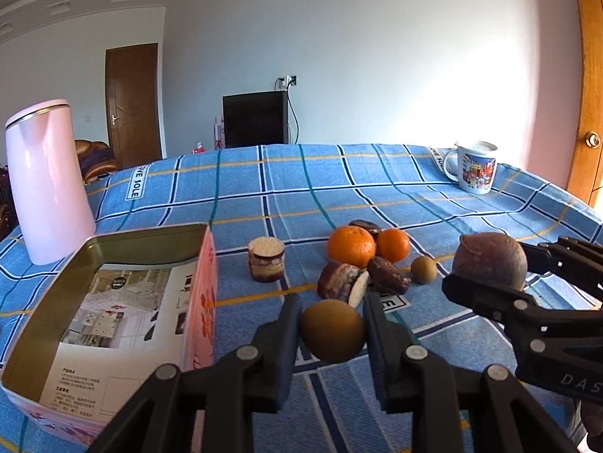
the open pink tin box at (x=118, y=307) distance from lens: 0.182 meters
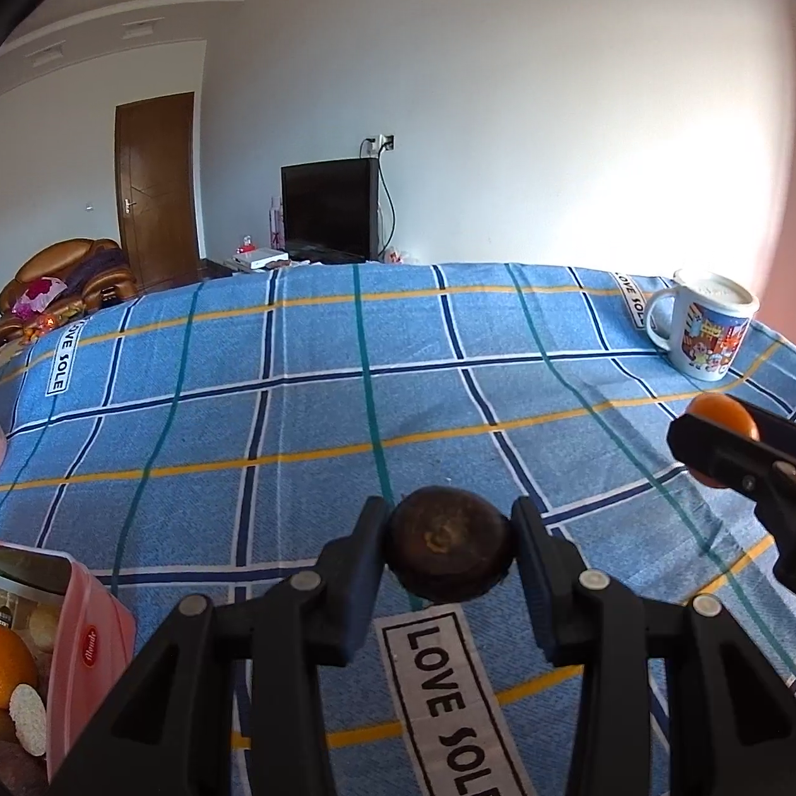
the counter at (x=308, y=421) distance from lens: 0.244 meters
